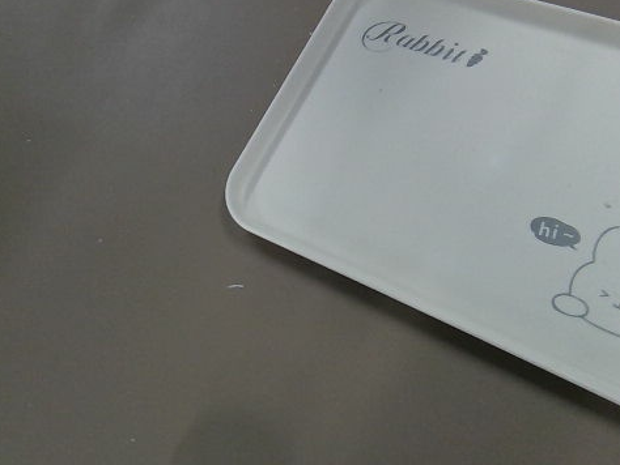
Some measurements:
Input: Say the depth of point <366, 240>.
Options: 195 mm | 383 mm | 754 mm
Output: 383 mm
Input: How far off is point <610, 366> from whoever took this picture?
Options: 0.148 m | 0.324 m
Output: 0.324 m
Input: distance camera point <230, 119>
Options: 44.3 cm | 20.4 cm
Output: 44.3 cm
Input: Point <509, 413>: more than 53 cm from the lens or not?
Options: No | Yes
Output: No
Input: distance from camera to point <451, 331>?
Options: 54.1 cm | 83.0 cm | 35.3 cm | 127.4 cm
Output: 35.3 cm
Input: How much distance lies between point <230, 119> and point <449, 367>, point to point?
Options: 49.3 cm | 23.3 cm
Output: 23.3 cm
